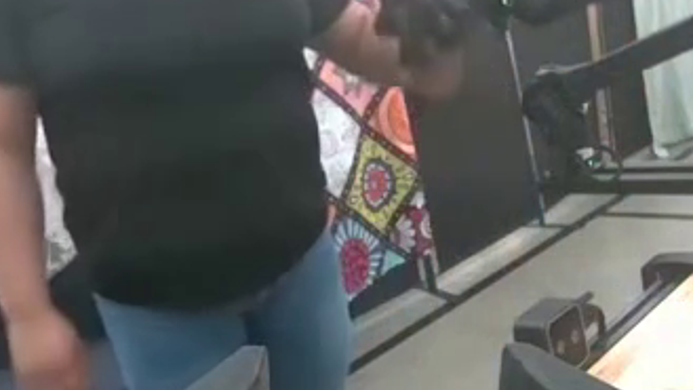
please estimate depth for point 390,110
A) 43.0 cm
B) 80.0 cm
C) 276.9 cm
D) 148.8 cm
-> C) 276.9 cm
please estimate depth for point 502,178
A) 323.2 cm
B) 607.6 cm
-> A) 323.2 cm
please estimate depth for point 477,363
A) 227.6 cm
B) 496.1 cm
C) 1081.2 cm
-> A) 227.6 cm
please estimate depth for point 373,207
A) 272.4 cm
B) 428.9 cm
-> A) 272.4 cm
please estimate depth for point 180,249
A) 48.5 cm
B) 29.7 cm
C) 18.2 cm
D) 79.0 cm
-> D) 79.0 cm
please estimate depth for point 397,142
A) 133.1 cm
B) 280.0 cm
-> B) 280.0 cm
